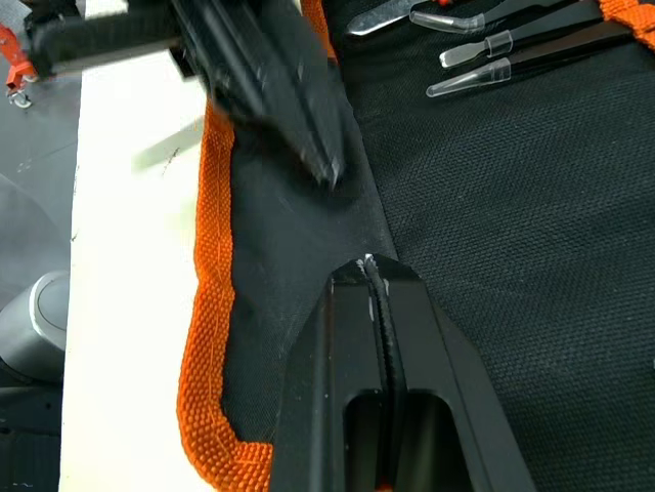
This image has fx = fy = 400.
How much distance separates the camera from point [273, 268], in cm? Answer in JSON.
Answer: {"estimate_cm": 11.4}
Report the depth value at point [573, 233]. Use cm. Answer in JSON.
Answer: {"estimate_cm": 9.4}
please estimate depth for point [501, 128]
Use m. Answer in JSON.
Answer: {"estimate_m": 0.113}
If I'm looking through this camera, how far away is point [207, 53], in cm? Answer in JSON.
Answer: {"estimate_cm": 11.1}
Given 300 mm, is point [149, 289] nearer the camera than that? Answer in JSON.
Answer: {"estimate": true}
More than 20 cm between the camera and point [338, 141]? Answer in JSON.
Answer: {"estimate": false}
